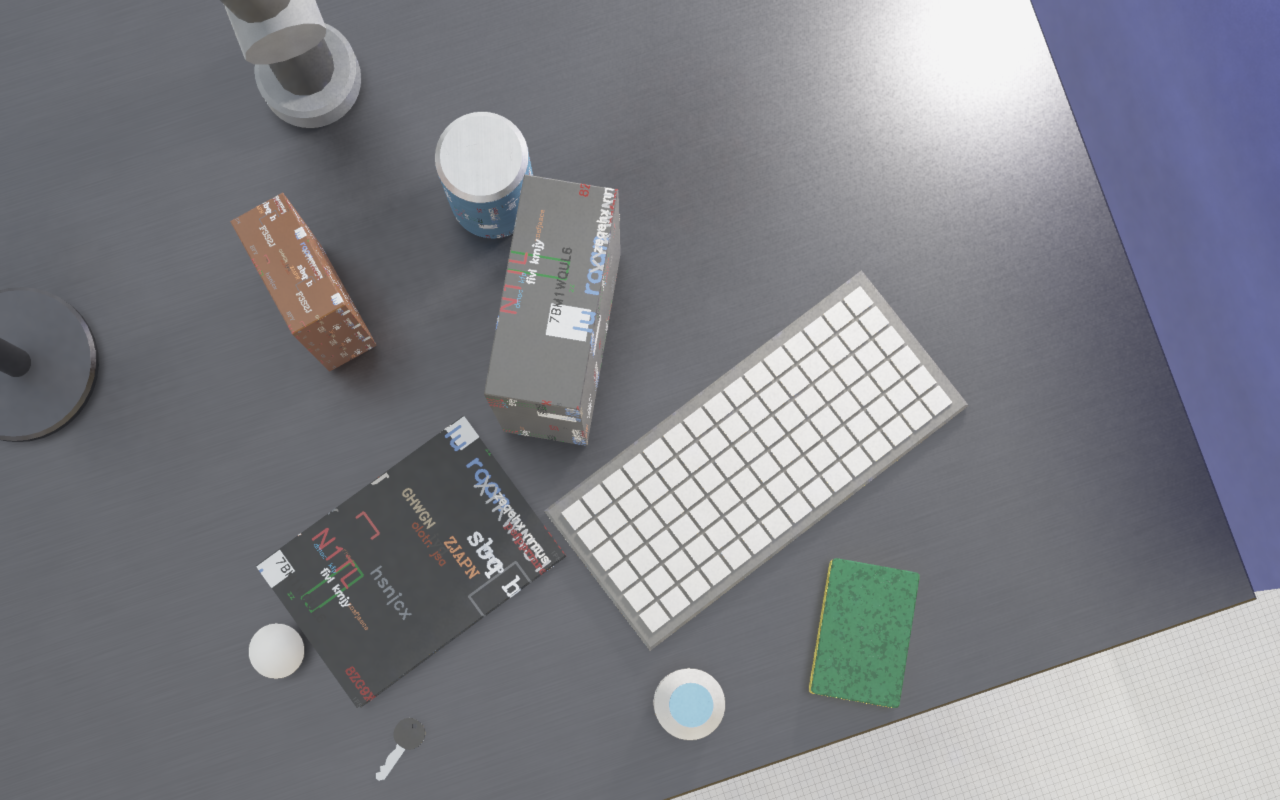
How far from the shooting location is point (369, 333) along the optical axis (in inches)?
57.67

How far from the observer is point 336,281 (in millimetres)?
1392

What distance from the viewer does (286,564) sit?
1433 millimetres

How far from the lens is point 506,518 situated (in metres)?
1.438

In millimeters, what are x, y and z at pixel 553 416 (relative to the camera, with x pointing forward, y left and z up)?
(1325, 59, -11)

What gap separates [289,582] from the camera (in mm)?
1431

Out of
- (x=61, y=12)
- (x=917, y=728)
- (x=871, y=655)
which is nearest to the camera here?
(x=871, y=655)

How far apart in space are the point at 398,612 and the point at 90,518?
0.246 metres

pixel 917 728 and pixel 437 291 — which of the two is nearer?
pixel 437 291

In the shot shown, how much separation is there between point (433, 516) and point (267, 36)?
1.211 feet

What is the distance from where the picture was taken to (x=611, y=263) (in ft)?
4.486

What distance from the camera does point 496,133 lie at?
137.6cm

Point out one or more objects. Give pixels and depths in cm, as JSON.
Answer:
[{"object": "box", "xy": [555, 310], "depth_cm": 127.9}, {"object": "ball", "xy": [276, 651], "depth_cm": 140.6}]

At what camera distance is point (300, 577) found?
143.2 centimetres

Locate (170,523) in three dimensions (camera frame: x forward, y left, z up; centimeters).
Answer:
(145.9, 35.2, -9.2)

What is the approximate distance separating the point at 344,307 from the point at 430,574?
0.742ft

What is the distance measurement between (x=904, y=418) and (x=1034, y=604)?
169 mm

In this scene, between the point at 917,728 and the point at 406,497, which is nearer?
the point at 406,497
